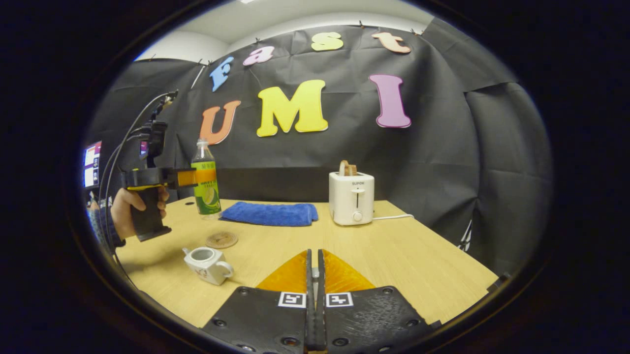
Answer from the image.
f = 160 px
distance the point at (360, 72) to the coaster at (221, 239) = 0.93 m
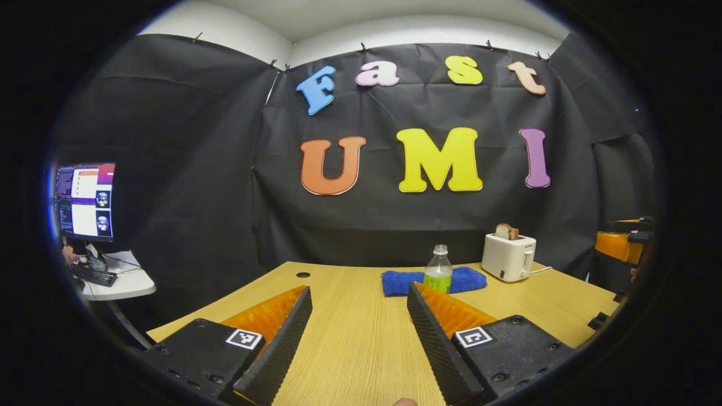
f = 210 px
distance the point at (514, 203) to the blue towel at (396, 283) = 0.56 m
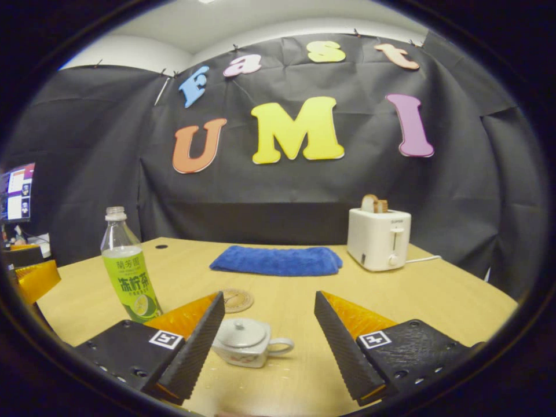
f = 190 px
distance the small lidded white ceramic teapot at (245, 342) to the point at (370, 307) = 0.25 m
